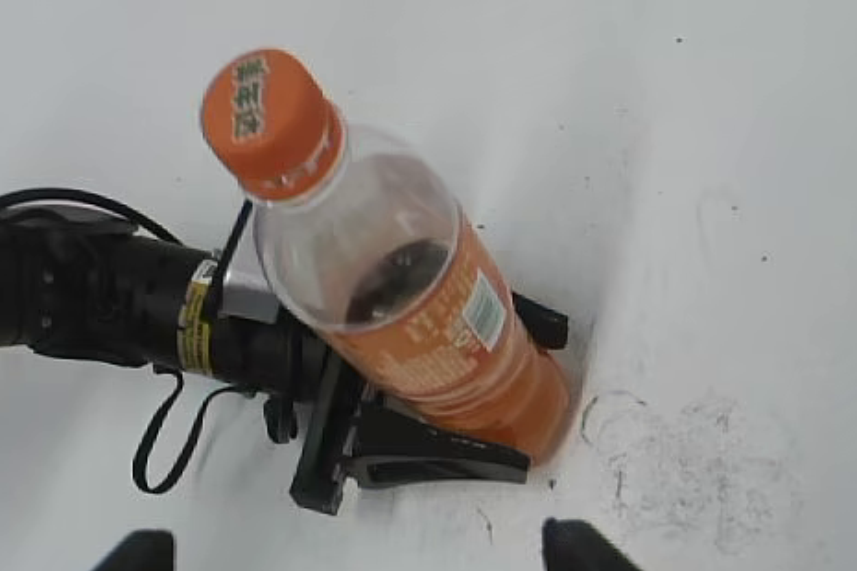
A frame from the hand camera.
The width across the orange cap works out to 28 mm.
